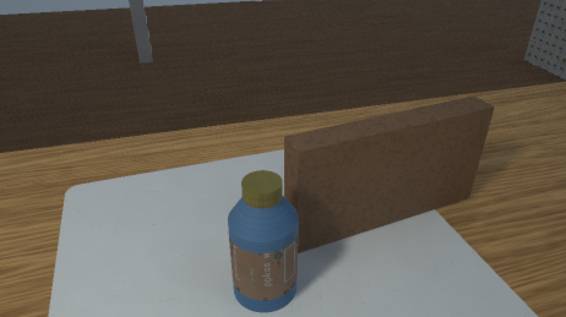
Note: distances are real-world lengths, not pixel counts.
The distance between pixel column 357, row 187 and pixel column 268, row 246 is 119mm.
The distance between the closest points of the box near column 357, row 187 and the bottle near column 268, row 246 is 20mm.
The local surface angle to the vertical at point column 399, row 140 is 0°.
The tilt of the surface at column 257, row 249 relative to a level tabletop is 90°.
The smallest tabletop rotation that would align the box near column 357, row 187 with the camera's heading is 67°.
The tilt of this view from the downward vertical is 57°.
